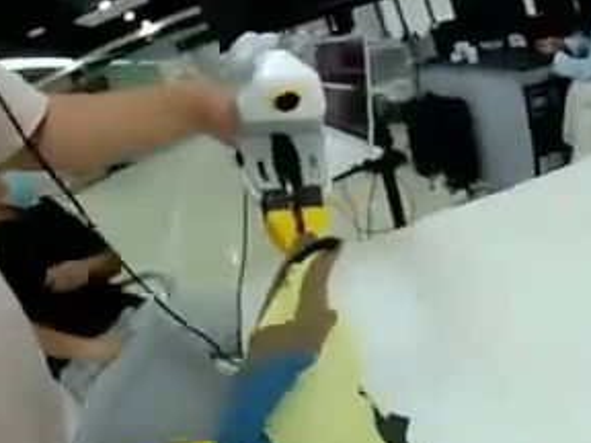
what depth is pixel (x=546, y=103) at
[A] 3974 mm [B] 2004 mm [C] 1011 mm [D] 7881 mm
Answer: [B] 2004 mm
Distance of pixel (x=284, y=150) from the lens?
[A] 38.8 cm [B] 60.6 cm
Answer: [A] 38.8 cm
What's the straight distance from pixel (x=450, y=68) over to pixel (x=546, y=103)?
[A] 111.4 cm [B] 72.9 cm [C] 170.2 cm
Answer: [B] 72.9 cm
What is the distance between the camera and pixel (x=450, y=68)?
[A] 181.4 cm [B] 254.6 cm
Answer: [B] 254.6 cm
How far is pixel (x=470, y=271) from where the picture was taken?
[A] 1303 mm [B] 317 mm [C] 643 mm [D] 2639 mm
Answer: [C] 643 mm
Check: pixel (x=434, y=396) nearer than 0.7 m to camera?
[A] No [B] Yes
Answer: [B] Yes
